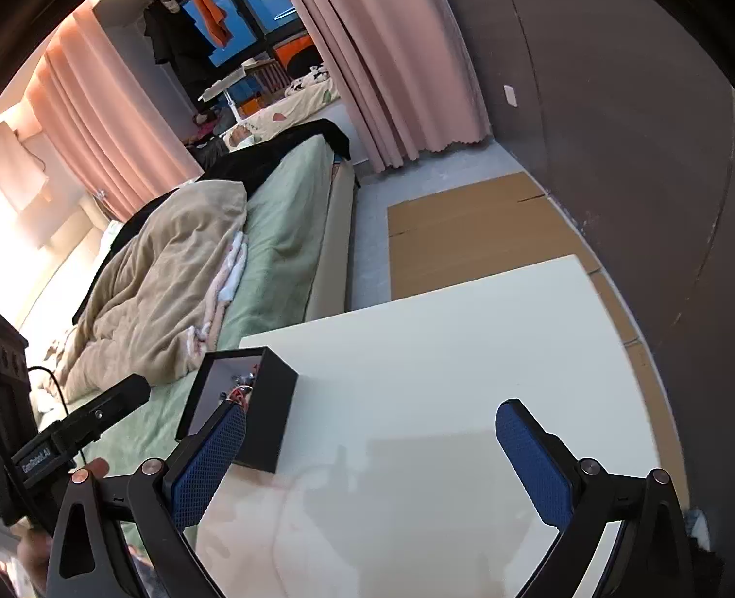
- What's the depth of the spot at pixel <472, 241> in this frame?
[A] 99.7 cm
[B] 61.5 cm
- [A]
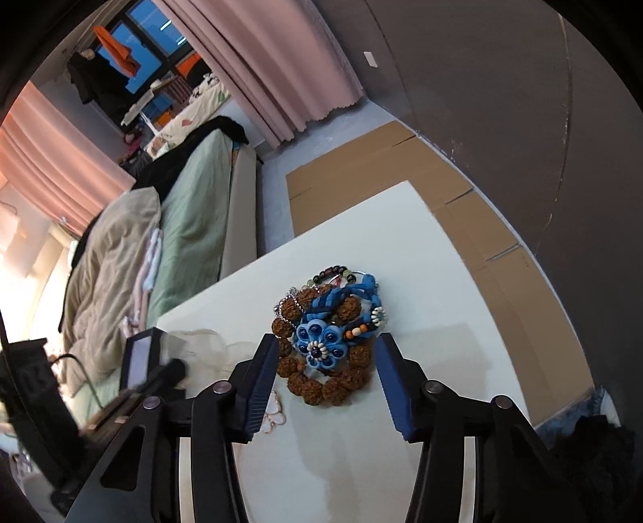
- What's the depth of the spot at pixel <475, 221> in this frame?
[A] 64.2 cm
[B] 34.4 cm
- [A]
